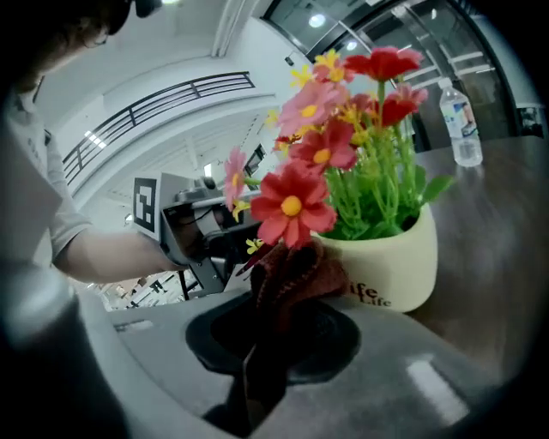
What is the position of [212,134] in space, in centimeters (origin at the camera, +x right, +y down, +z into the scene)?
(-144.8, -198.9, 244.3)

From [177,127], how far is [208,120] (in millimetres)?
524

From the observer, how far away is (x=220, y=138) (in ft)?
9.310

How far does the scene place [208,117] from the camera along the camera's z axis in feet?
5.442

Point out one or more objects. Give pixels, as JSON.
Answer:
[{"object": "flower pot", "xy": [390, 258]}, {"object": "dark red cloth", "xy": [297, 270]}]

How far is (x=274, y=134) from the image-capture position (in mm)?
2771

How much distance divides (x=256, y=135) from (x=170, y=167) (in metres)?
2.491

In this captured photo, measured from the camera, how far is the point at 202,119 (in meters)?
1.629

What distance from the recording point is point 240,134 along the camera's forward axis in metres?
3.208

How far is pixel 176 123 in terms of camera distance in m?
1.444

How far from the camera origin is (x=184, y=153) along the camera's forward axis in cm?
239.5

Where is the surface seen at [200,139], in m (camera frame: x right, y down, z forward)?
(-1.674, -1.821, 2.342)

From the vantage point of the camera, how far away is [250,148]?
410.0cm
